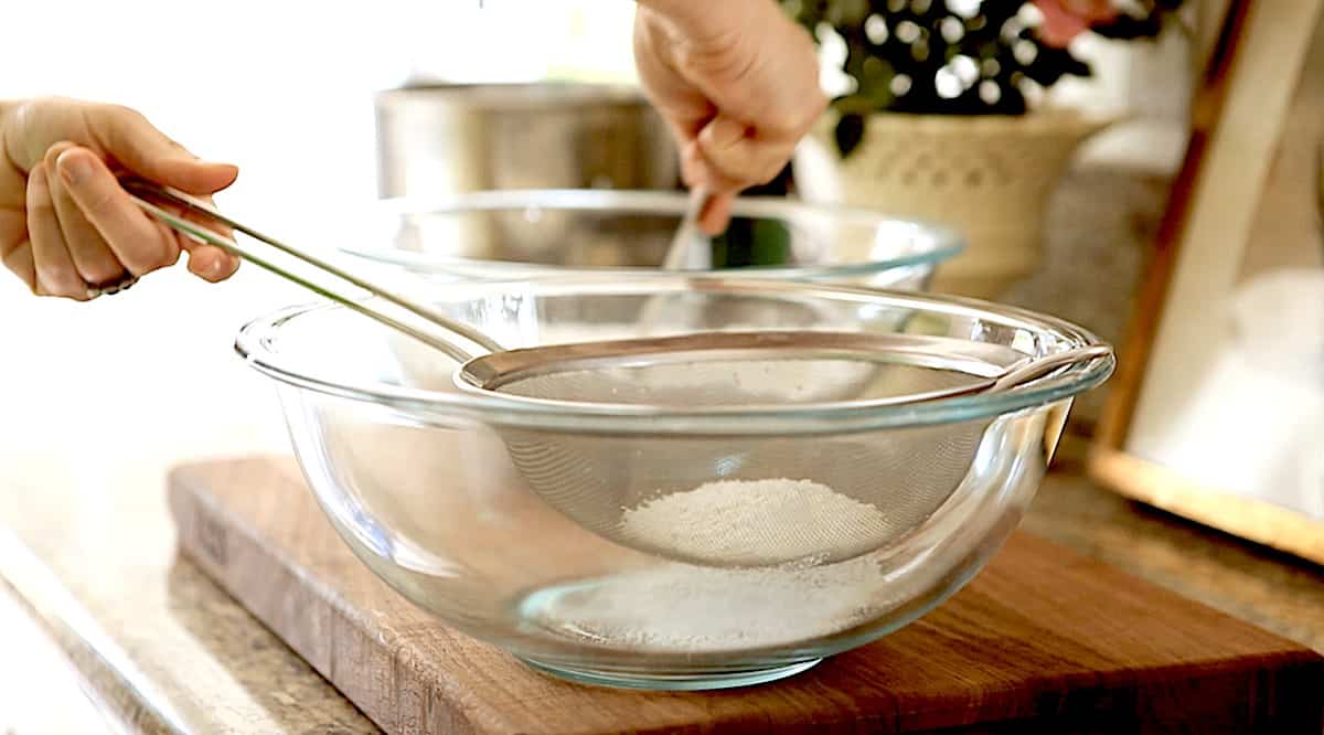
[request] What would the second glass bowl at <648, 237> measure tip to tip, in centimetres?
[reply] Estimated 29 cm.
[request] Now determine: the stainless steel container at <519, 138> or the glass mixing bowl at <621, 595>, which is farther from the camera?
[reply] The stainless steel container is the more distant one.
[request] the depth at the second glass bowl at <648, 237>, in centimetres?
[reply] About 122 cm.
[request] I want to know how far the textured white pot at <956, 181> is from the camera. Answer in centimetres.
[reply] Somewhere near 123 cm.
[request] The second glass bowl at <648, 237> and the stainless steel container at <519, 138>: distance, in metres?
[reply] I get 0.20 m.
